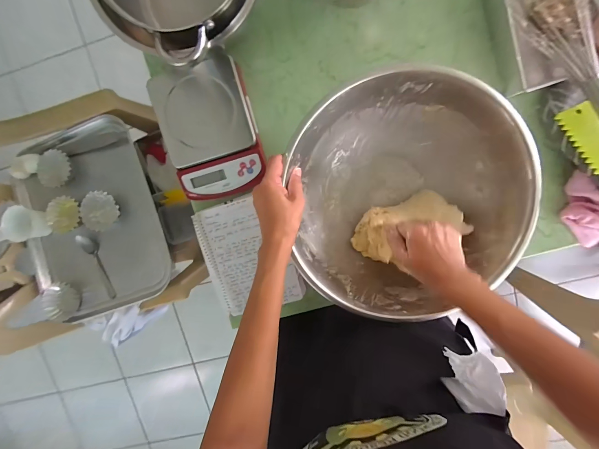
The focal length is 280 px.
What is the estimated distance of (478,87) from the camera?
0.362 meters

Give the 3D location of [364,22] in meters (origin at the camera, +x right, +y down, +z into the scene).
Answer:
(0.111, -0.343, 0.467)

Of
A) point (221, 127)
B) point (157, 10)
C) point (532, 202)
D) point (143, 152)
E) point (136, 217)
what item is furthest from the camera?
point (143, 152)

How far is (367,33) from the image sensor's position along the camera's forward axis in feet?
1.545

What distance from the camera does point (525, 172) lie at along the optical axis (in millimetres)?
380

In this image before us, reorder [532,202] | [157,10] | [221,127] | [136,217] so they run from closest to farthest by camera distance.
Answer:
[532,202] < [157,10] < [221,127] < [136,217]

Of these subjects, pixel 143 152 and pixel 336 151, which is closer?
pixel 336 151

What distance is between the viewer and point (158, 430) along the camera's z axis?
5.217 ft

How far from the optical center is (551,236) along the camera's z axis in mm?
485

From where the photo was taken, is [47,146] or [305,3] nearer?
[305,3]

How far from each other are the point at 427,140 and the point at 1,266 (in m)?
1.002

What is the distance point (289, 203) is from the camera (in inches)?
14.52

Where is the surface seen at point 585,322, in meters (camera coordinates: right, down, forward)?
(0.857, 0.294, 0.827)

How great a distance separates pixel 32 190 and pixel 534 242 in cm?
112.6

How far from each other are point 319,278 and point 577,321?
0.957 metres

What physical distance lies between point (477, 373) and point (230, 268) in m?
0.414

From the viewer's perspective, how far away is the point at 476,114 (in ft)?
1.297

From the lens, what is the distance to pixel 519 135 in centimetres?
36.9

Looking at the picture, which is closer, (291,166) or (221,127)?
(291,166)

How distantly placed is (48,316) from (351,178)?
0.846 meters

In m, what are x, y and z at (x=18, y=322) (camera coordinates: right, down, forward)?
(-0.694, 0.242, 0.681)

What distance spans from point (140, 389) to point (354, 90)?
1.892 m

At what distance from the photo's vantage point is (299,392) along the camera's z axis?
1.307 feet
